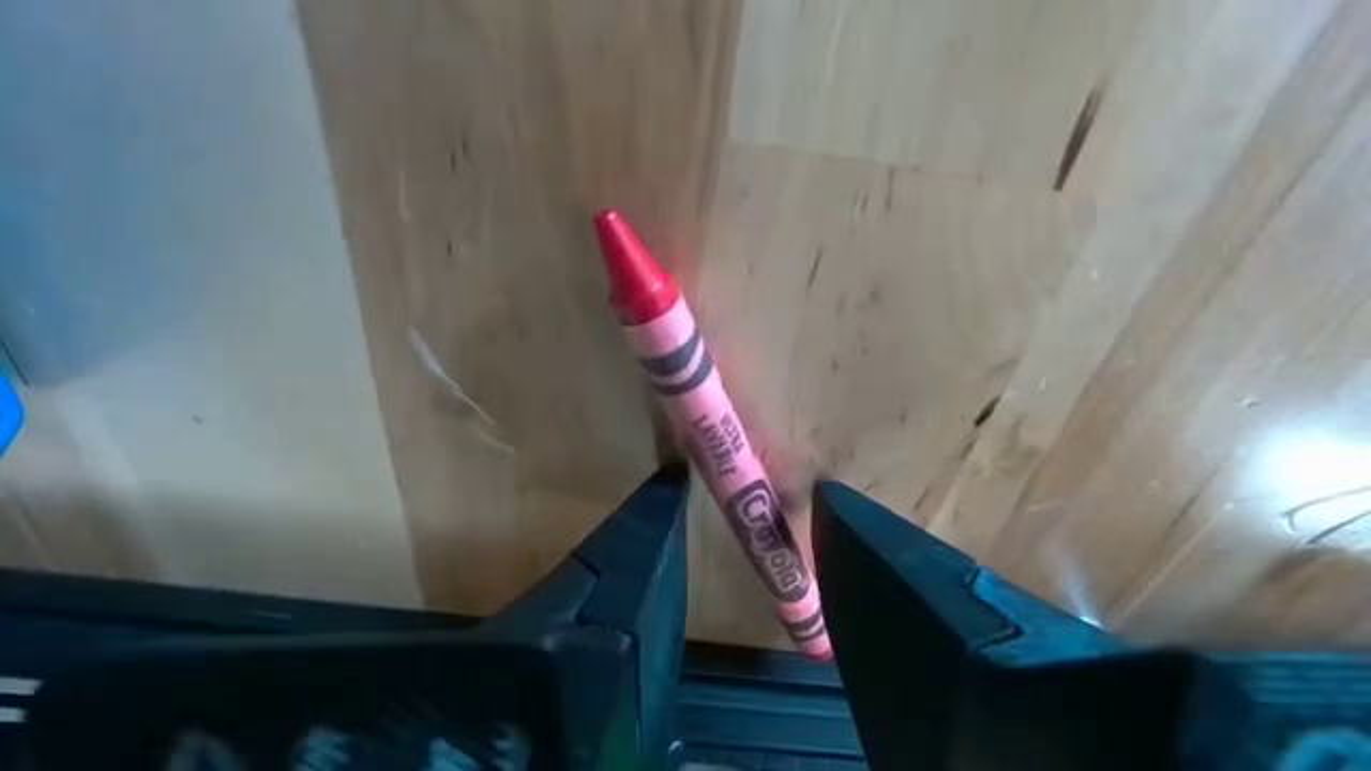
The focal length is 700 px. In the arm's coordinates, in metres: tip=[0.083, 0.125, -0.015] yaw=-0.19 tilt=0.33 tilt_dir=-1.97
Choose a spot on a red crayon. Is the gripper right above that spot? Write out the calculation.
Red crayon: at (697, 407)
Where the gripper would land: (765, 505)
Error right in the picture ≈ -0.010 m
Error up in the picture ≈ 0.022 m
Picture right, in the arm's axes = (cos(yaw), sin(yaw)) = (cos(-0.19), sin(-0.19)) = (0.982, -0.189)
Picture up, in the arm's axes = (-sin(yaw), cos(yaw)) = (0.189, 0.982)
Move = error right × picture right + error up × picture up = -0.010 × (0.982, -0.189) + 0.022 × (0.189, 0.982) = (-0.006, 0.023) m
New position = tip + move = (0.083, 0.125) + (-0.006, 0.023) = (0.077, 0.148) m
Length of the move = √((-0.006)² + 0.023²) = 0.024 m
Lined up (within 0.02 m)? 0.024 ≥ 0.02, so no
